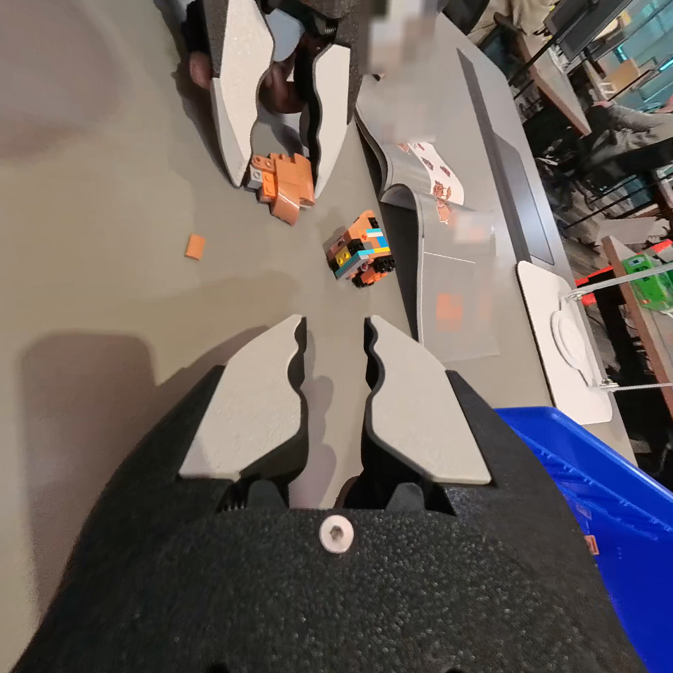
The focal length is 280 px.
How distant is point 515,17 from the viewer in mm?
1615

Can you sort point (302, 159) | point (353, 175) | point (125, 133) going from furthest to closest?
point (353, 175) → point (302, 159) → point (125, 133)

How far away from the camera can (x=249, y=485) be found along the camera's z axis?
0.209 ft

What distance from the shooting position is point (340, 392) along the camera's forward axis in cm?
19.6

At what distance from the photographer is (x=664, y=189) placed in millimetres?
2798

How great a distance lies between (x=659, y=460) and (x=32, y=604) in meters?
1.758

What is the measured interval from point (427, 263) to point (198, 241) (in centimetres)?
18.0

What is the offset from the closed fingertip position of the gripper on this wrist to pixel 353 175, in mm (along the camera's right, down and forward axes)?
(17, -147, 127)

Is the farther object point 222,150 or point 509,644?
point 222,150

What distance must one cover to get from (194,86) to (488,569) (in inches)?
11.88

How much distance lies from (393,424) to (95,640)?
0.063m

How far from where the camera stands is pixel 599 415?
383 millimetres

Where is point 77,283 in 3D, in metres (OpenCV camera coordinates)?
(-0.127, -0.026, 0.138)

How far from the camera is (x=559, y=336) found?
380 millimetres

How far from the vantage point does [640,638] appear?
9.28 inches

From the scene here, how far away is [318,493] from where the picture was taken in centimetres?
16.9

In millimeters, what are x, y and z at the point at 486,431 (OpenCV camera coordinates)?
(39, 25, 74)

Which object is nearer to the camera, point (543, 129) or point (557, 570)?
point (557, 570)

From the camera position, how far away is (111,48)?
7.15 inches

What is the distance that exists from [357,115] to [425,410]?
330 millimetres

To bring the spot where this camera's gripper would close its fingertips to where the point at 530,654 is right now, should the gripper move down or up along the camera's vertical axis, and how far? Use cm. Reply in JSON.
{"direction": "down", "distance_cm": 5.2}

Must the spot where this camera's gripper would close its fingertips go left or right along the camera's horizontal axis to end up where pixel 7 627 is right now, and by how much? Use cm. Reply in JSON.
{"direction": "left", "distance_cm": 11.6}

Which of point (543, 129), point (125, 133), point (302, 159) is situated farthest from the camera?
point (543, 129)

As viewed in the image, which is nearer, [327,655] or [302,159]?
[327,655]

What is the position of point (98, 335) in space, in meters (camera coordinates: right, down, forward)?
(-0.115, 0.000, 0.137)

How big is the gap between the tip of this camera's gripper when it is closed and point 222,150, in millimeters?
142

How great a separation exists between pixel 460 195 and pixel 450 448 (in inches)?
13.40
